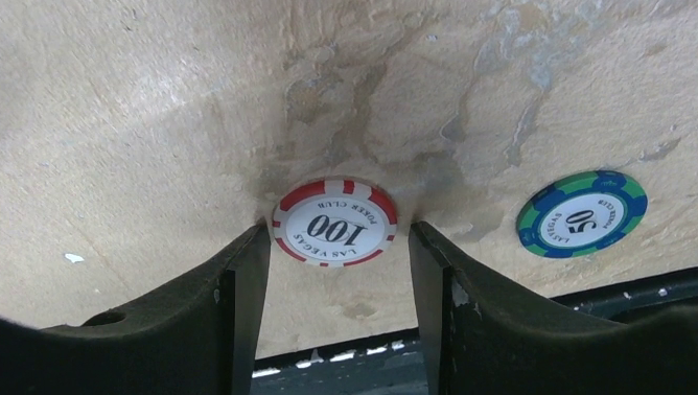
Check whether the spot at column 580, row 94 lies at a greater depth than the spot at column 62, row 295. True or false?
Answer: False.
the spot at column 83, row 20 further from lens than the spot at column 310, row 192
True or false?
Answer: False.
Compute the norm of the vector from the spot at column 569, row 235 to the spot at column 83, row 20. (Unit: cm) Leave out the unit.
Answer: 15
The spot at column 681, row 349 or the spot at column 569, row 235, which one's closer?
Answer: spot at column 681, row 349
